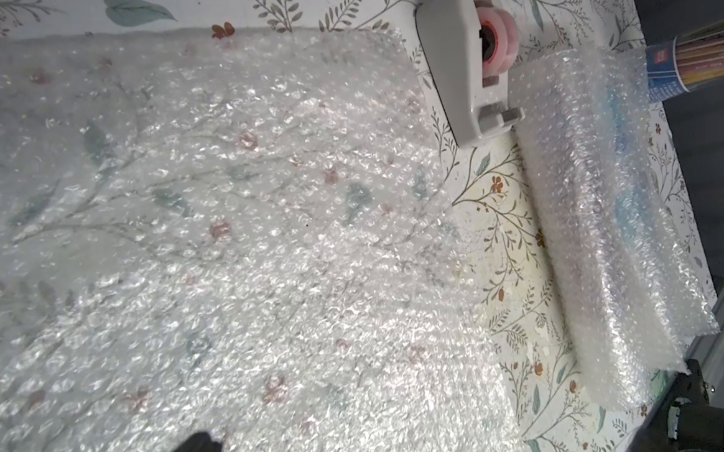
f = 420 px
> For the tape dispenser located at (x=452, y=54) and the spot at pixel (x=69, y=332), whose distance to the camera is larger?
The tape dispenser located at (x=452, y=54).
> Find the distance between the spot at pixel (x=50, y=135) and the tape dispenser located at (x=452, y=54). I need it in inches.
10.0 inches.
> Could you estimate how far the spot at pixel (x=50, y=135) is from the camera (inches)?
8.6 inches.
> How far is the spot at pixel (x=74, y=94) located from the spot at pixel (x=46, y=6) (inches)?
1.6 inches.
